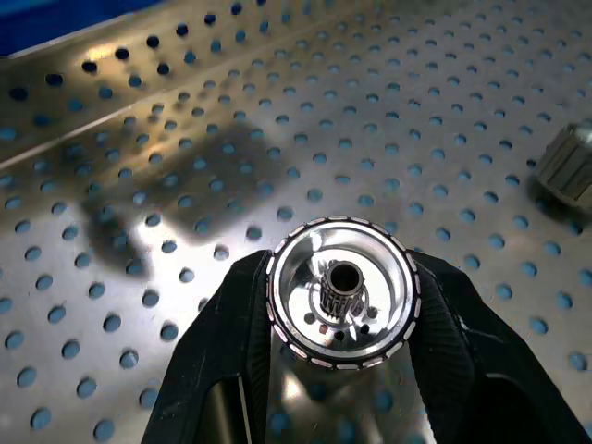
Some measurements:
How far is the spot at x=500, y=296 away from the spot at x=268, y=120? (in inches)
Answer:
4.8 in
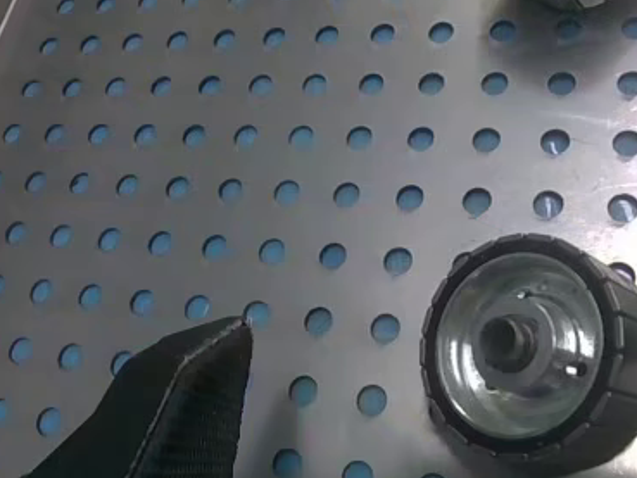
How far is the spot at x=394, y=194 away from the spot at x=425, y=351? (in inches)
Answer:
1.8 in
